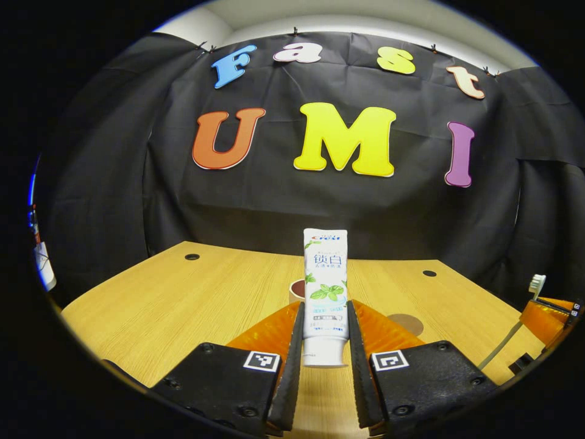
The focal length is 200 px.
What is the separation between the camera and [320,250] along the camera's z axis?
13.9 centimetres

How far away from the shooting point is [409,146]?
543mm

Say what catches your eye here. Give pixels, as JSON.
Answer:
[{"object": "round brown coaster", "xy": [406, 324]}]

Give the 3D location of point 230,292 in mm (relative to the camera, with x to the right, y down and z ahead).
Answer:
(-152, 189, 409)

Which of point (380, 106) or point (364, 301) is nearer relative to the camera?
point (364, 301)

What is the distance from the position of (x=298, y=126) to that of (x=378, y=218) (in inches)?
18.26

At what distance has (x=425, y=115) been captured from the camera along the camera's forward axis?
0.506 m

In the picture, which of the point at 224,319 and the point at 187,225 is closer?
the point at 224,319

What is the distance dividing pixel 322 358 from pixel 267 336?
35 mm

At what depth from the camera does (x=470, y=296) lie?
32.8cm

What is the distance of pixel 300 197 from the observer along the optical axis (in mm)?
640

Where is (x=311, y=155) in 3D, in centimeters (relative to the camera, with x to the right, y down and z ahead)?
(5.8, -24.2, 61.9)

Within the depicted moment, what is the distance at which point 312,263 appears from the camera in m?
0.135

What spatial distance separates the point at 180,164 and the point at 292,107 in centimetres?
49.4

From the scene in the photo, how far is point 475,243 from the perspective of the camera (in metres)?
0.508

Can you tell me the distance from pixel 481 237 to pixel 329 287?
796 millimetres

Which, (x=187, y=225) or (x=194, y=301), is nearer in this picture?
(x=194, y=301)

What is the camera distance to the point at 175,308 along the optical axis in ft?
1.031
